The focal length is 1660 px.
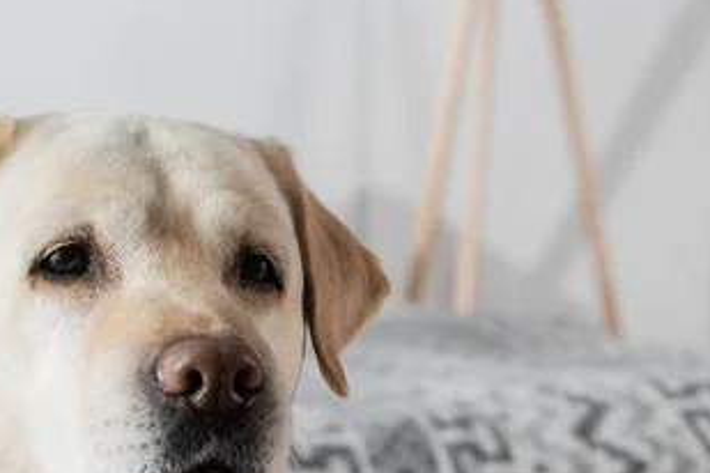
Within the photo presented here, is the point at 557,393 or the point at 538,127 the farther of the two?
the point at 538,127

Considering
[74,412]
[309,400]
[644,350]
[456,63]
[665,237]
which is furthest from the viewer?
[665,237]

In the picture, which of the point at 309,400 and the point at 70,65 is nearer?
the point at 309,400

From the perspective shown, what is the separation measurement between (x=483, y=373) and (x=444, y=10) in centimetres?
204

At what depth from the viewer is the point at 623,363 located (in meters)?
2.43

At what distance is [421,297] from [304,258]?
2704 mm

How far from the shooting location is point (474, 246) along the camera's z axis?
3.96m

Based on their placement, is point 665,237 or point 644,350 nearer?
point 644,350

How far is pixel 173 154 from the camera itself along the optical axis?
118 cm

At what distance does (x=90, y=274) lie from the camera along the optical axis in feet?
3.72

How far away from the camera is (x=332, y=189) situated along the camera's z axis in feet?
13.2

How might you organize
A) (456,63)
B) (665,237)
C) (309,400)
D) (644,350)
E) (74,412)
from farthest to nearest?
1. (665,237)
2. (456,63)
3. (644,350)
4. (309,400)
5. (74,412)

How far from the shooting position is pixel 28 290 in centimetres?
113

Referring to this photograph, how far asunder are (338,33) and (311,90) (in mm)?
158

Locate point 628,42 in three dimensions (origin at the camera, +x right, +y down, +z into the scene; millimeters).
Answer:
(719, -511, 4354)

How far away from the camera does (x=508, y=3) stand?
13.8ft

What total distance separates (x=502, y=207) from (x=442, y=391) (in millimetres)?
2239

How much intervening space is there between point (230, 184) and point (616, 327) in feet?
9.32

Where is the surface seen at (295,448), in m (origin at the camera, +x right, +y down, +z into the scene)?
(-0.06, 0.23, 1.76)

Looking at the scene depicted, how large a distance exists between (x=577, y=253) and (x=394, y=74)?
695 millimetres

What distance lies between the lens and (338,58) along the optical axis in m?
4.03

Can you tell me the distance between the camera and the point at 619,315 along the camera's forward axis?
428 cm

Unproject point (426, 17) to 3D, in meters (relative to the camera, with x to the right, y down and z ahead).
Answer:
(0.18, -0.54, 4.10)
